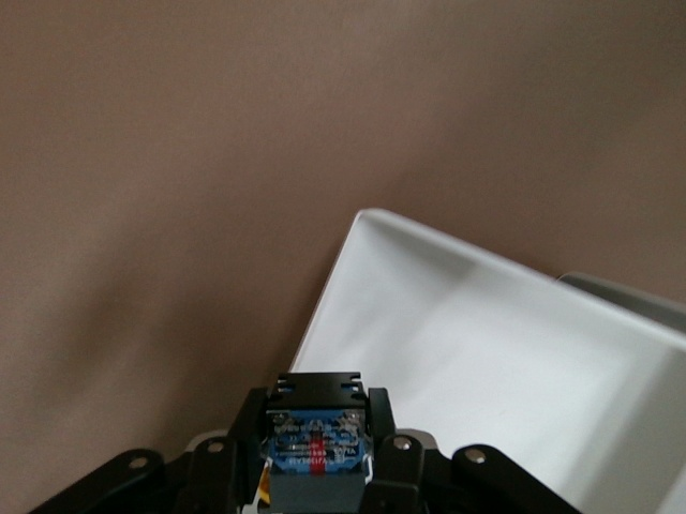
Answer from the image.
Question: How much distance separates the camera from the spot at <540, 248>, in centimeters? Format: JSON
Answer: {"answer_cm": 32.6}

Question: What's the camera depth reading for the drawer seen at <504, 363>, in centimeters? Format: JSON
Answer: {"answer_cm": 25.3}

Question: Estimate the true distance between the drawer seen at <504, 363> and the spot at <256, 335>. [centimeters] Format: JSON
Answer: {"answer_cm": 17.6}

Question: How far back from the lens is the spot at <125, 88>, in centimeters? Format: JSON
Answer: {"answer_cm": 27.5}

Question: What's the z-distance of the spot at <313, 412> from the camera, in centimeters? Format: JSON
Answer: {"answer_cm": 13.6}

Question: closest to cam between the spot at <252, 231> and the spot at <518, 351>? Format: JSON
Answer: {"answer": "spot at <518, 351>"}

